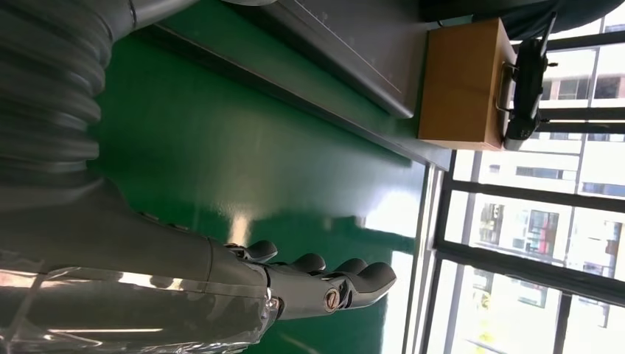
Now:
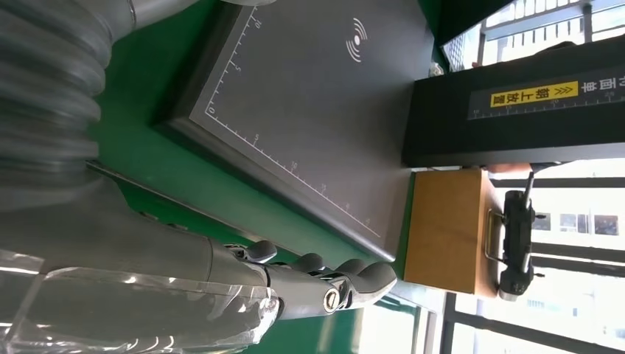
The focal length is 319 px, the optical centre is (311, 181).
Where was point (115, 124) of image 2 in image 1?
out of view
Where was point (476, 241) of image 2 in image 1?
[488, 93]
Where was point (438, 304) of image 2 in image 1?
[447, 162]
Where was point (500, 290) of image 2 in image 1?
[506, 140]
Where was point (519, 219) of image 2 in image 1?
[532, 68]
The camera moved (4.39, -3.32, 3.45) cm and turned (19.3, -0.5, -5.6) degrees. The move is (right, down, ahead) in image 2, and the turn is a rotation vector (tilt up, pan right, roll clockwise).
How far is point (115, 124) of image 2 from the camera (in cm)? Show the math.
Match in image 1: out of view, so can't triangulate
Depth by eye ≈ 22.3 cm
